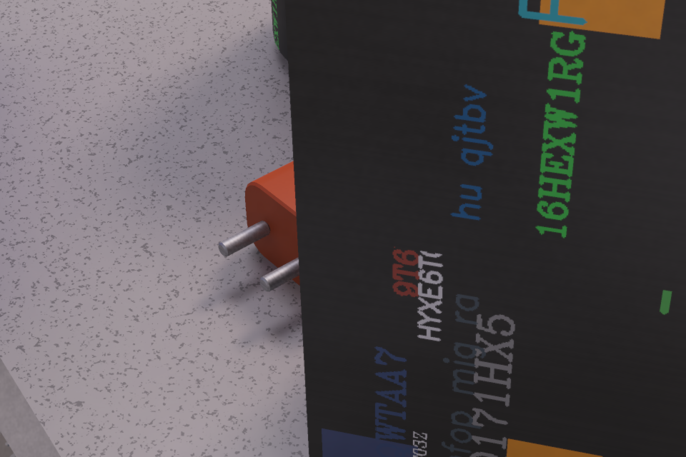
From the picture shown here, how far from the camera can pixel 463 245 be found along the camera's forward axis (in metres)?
0.30

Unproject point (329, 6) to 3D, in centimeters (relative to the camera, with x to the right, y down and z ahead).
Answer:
(-0.2, -4.1, 27.1)

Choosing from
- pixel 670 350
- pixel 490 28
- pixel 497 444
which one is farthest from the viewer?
pixel 497 444

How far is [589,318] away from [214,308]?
5.24 inches

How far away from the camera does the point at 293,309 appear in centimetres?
40.1

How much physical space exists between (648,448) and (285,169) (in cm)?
13.7

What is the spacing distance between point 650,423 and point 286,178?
0.13 meters

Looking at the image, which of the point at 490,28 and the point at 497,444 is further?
the point at 497,444

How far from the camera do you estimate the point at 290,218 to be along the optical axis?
0.40 metres

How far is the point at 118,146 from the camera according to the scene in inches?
18.17

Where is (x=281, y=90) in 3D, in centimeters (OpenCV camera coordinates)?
(-2.0, -4.6, 48.4)

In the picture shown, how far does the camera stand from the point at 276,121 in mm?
470

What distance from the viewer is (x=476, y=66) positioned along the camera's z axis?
0.27 metres

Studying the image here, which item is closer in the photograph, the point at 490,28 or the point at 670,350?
the point at 490,28

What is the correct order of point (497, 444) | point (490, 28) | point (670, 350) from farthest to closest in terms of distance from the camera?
point (497, 444)
point (670, 350)
point (490, 28)

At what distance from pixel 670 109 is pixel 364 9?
5.8 centimetres

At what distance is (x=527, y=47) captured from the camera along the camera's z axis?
26.5cm

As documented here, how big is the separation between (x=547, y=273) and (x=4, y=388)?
11.5cm

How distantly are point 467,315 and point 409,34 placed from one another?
0.07 metres

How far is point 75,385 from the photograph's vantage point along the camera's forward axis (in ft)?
1.25

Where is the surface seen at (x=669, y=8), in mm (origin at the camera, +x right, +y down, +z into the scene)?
(56, -38, 252)

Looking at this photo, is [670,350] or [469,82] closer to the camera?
[469,82]

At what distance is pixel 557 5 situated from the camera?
25.8 centimetres
